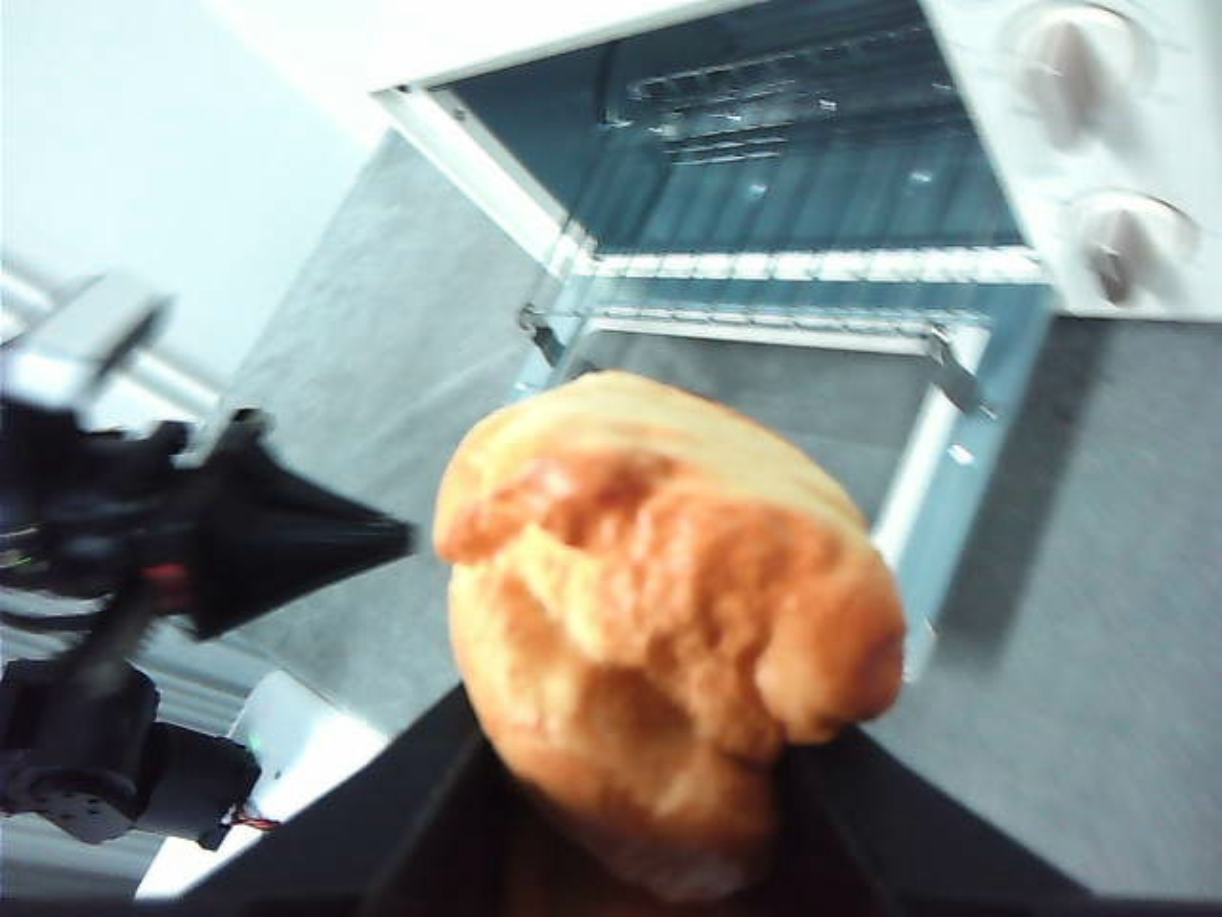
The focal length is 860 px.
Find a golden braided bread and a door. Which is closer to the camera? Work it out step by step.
Golden braided bread: pixel (657, 610), depth: about 7.8 cm
Door: pixel (946, 497), depth: about 32.1 cm
Comparison: 7.8 < 32.1
Closer: golden braided bread
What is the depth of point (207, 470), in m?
0.345
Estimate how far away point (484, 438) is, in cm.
9.4
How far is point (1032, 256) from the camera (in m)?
0.328
